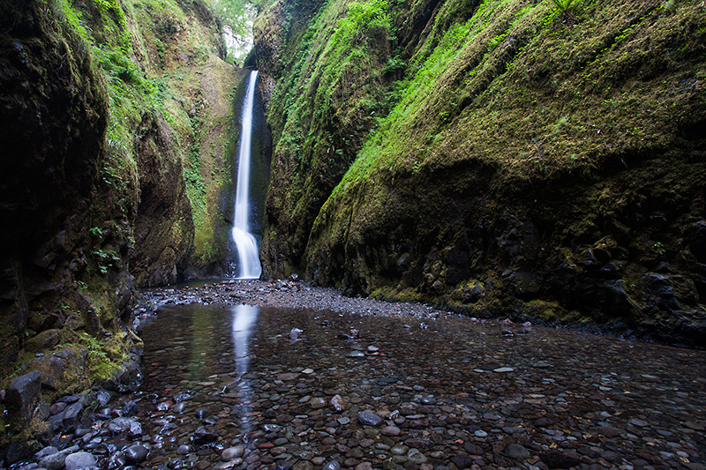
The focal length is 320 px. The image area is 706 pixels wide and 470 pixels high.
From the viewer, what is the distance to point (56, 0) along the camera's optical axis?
8.31 ft

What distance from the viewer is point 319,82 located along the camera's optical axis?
1864 centimetres

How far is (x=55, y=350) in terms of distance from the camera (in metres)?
2.74

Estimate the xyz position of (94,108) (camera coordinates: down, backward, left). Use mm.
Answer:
(-1277, -3227, 2612)

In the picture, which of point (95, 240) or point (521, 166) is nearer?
point (95, 240)

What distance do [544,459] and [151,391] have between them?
367cm

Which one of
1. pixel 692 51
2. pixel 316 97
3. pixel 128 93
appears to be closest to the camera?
pixel 692 51

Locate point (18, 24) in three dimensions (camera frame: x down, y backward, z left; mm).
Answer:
(-1381, -2088, 2187)

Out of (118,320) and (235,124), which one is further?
(235,124)

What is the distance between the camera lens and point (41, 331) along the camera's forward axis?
2.75m

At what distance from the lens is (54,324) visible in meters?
2.88

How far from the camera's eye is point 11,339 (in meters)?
2.37

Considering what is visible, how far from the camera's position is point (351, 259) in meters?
11.7

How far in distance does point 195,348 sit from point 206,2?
4610 cm

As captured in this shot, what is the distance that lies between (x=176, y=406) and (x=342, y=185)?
37.5 ft

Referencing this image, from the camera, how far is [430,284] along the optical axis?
8.17 metres

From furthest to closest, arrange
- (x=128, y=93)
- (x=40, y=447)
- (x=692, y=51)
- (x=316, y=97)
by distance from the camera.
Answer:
(x=316, y=97) > (x=128, y=93) > (x=692, y=51) > (x=40, y=447)

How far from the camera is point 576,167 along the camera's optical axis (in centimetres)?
566

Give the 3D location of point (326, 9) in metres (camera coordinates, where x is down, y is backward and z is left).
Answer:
(-17.98, -25.38, 2.14)

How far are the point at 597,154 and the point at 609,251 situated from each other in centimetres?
166

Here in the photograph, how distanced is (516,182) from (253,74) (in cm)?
3621

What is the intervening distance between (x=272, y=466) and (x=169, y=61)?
3741cm

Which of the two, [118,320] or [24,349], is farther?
[118,320]
